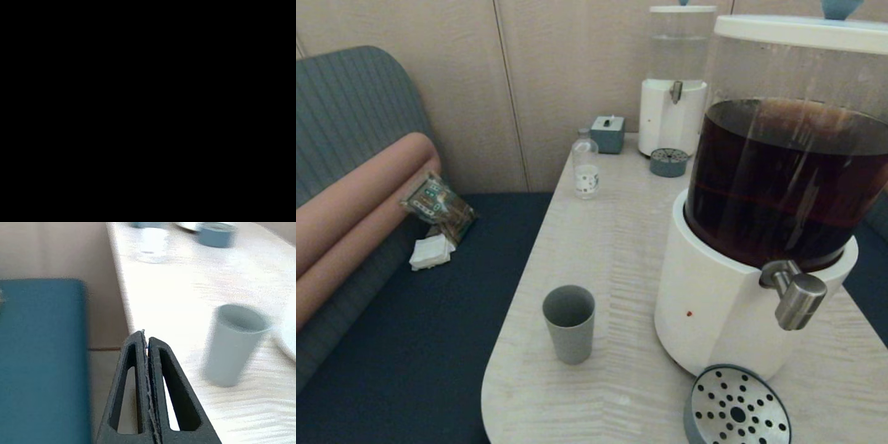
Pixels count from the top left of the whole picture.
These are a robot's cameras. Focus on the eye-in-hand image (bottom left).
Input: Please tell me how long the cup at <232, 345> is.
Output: Roughly 5.0 inches
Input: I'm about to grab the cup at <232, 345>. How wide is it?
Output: Roughly 2.6 inches
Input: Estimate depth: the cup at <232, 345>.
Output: Roughly 16.4 inches
